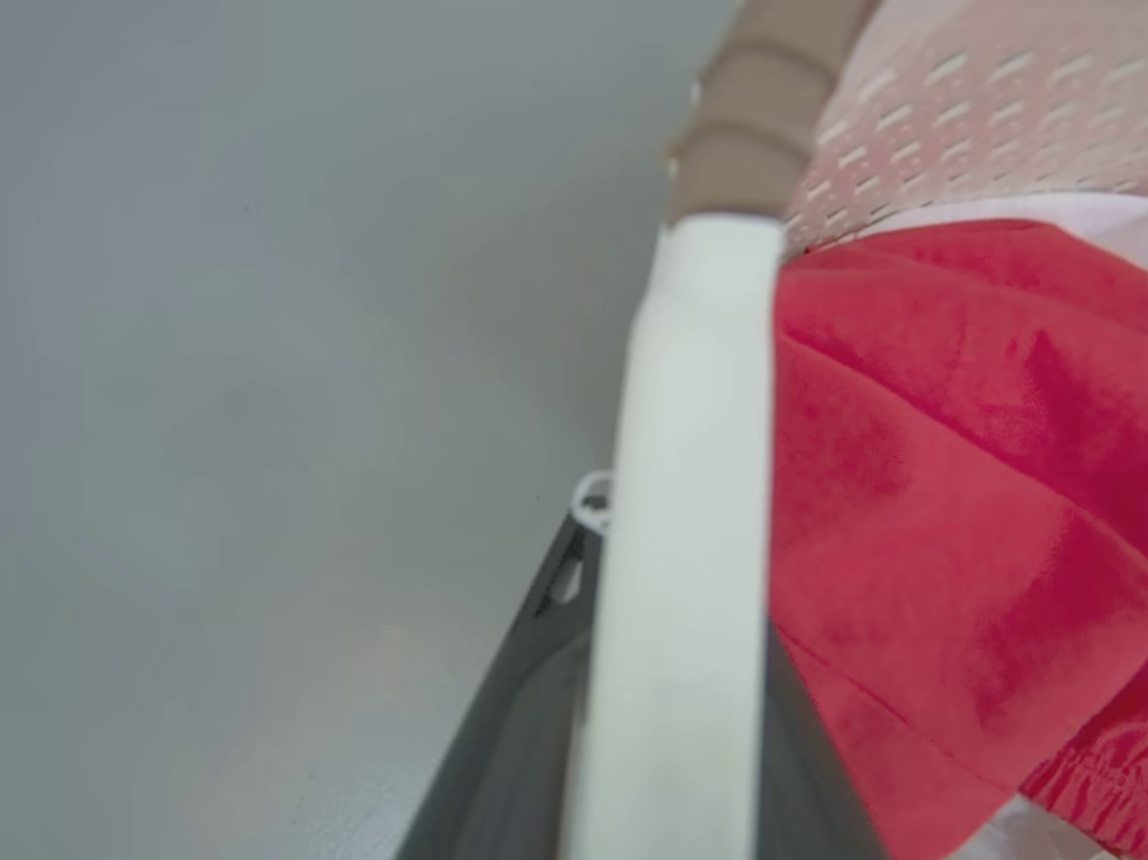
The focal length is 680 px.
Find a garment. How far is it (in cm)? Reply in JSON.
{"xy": [1081, 441], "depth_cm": 12.7}
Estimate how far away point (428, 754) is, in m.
0.189
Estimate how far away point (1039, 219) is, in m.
0.154
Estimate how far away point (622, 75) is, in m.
0.170
